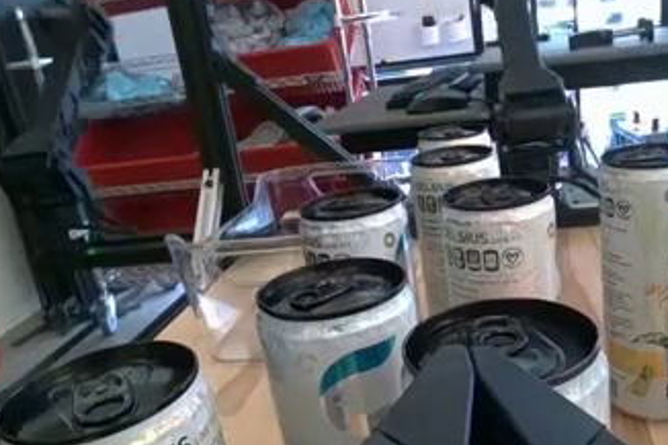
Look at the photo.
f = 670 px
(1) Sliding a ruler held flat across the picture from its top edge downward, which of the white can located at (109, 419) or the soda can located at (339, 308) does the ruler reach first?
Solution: the soda can
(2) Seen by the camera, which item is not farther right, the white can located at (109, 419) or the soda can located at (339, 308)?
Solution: the white can
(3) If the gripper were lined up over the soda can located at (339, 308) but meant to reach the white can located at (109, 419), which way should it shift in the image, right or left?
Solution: left
